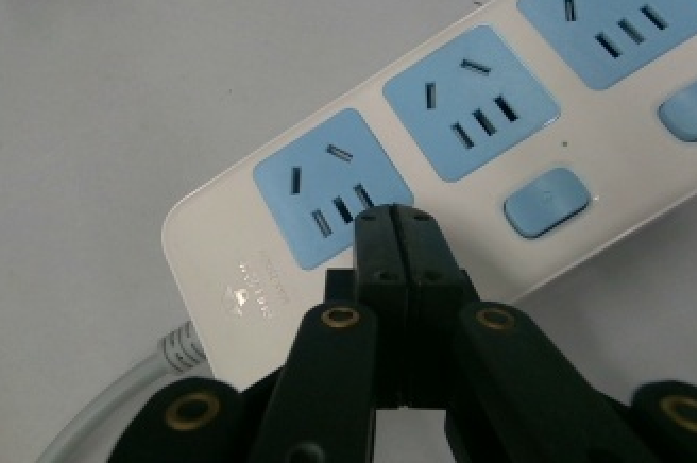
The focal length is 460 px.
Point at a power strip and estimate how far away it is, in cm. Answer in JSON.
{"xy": [583, 105], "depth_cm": 11.1}
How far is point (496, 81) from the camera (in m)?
0.118
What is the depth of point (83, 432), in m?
0.150
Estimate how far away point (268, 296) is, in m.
0.118
